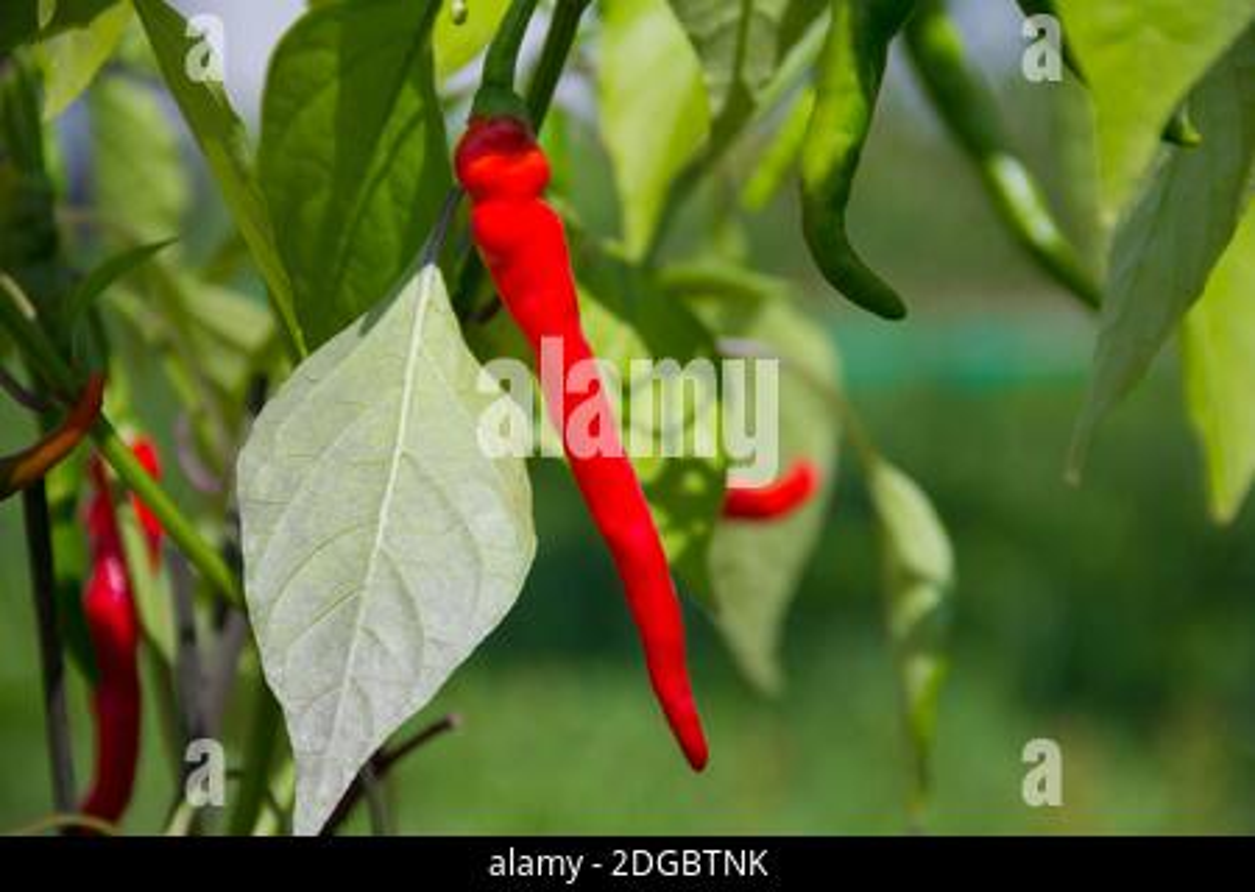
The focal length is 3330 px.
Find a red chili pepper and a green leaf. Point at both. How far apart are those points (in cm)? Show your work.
Red chili pepper: at (553, 313), depth ≈ 49.4 cm
Green leaf: at (377, 536), depth ≈ 48.4 cm
Difference across the image ≈ 4.1 cm
Depth difference = 49.4 − 48.4 = 1.0 cm
Total distance = √(difference across the image² + depth difference²) = √(4.1² + 1.0²) = 4.2 cm
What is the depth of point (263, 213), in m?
0.508
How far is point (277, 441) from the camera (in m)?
0.489
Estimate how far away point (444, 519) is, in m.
0.484
